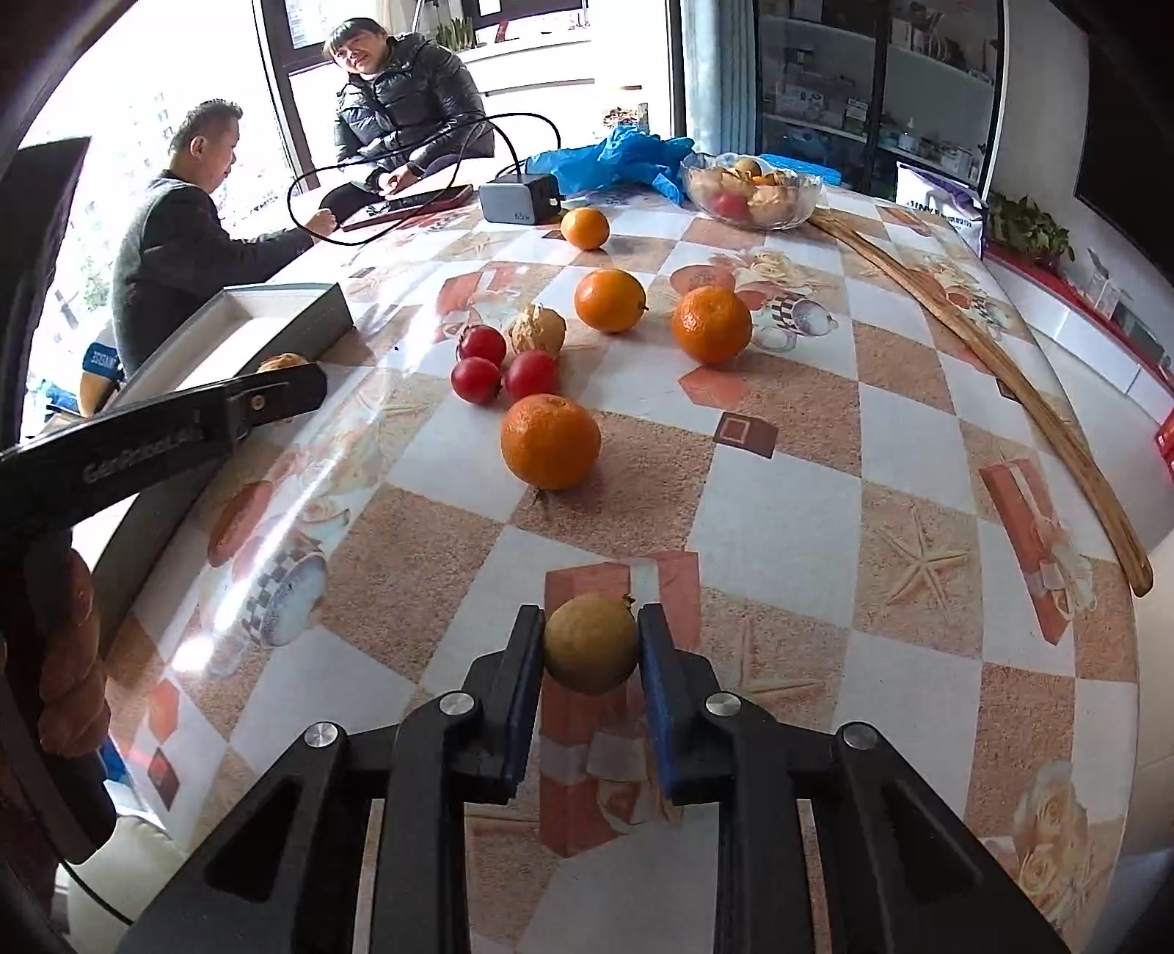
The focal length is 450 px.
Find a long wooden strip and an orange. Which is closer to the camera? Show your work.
Long wooden strip: pixel (845, 236), depth ≈ 29.4 cm
Orange: pixel (548, 435), depth ≈ 14.6 cm
Comparison: 14.6 < 29.4
Closer to the camera: orange
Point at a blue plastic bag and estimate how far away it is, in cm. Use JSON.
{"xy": [629, 153], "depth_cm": 34.4}
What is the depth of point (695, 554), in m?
0.148
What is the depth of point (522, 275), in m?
0.273
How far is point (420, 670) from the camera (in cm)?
13.1
